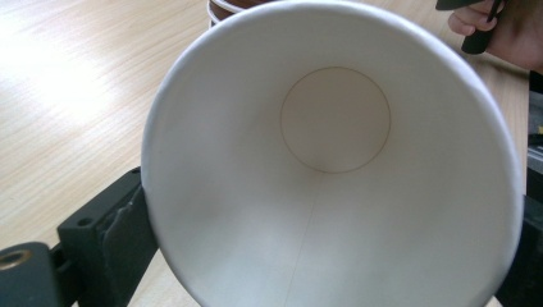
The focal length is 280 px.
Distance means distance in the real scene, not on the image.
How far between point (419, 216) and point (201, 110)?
6.1cm

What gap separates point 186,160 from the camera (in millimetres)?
71

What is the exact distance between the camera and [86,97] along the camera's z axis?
0.816 feet

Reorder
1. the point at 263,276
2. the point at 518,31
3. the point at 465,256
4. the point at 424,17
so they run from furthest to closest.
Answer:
the point at 424,17, the point at 518,31, the point at 263,276, the point at 465,256

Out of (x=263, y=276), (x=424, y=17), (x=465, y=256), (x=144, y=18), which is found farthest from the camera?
(x=424, y=17)

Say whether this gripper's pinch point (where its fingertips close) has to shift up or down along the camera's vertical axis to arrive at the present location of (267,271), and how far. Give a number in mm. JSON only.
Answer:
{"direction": "down", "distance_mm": 26}

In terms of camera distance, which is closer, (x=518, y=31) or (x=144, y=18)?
(x=518, y=31)

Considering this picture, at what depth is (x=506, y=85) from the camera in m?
0.319

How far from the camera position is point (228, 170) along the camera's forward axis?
0.084 meters

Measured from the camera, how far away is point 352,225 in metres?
0.086

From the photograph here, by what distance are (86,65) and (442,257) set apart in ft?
1.085

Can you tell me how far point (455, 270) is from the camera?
0.189ft

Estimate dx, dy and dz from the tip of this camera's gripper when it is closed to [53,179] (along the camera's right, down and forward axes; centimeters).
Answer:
(-16.5, 1.1, 8.3)

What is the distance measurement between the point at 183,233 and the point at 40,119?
0.776 ft

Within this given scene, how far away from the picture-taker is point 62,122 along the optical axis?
22.9 centimetres

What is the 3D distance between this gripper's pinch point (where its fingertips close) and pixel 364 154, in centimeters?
2.8

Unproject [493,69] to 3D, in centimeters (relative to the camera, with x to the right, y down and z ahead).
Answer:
(27.0, -10.2, 33.5)

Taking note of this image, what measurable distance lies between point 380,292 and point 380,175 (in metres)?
0.035

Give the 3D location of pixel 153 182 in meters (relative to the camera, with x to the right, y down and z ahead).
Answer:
(-0.028, 0.007, 0.065)

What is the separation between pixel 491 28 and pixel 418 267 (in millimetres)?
335

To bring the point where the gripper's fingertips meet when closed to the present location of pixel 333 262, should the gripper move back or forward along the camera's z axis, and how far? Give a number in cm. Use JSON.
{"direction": "back", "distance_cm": 3.4}

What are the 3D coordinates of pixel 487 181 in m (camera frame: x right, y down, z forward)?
(0.041, 0.005, 0.052)

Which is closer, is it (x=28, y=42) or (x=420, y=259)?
(x=420, y=259)

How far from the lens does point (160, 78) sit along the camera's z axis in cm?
27.3

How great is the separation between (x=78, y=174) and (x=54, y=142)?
4.1cm

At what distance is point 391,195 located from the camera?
0.083m
